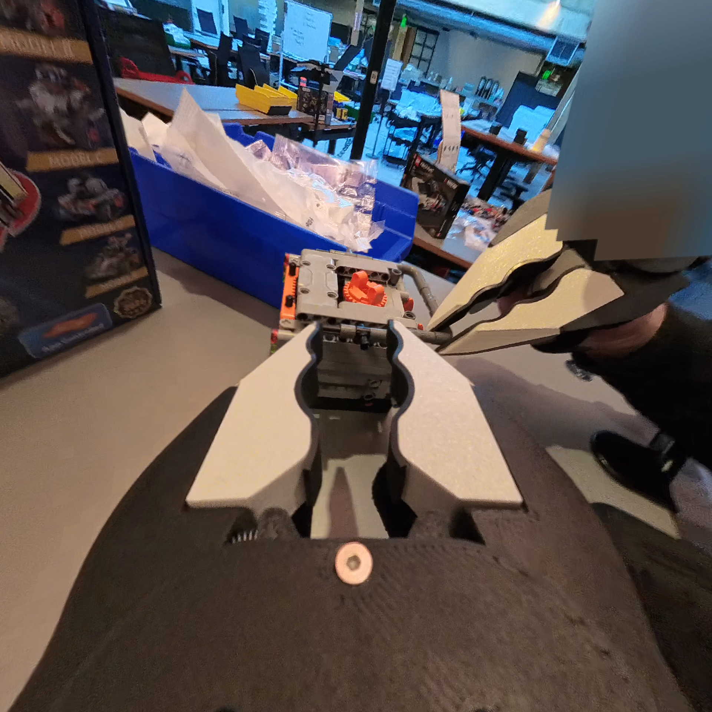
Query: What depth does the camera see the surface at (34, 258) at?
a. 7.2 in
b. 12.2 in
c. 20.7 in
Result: a.
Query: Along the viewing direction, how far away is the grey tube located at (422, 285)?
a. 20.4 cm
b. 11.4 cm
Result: a.
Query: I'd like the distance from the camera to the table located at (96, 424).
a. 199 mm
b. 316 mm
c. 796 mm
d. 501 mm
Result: a.
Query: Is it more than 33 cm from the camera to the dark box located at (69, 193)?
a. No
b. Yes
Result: a.
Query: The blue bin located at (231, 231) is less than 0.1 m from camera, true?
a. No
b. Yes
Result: a.
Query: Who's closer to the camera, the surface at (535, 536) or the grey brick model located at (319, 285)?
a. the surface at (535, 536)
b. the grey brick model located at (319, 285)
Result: a.
